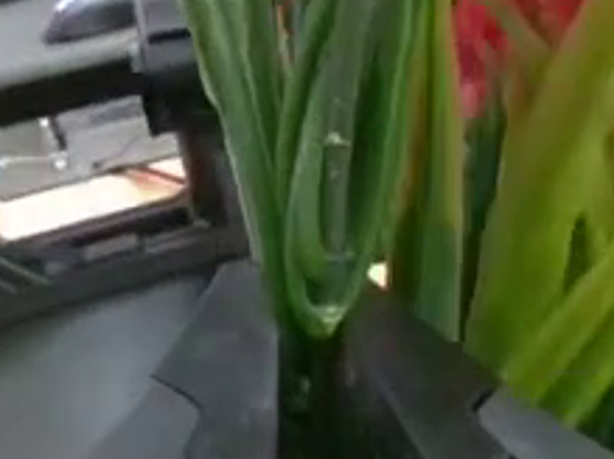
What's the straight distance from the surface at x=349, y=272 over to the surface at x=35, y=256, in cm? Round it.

approx 47 cm

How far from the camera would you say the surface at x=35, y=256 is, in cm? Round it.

54 cm or so.

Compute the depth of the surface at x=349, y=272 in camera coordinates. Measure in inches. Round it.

Depth: 4 in.

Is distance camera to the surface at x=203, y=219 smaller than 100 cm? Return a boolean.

true

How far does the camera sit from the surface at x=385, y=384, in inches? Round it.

I'd estimate 3 in.

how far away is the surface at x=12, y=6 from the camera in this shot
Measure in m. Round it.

Its depth is about 1.01 m.

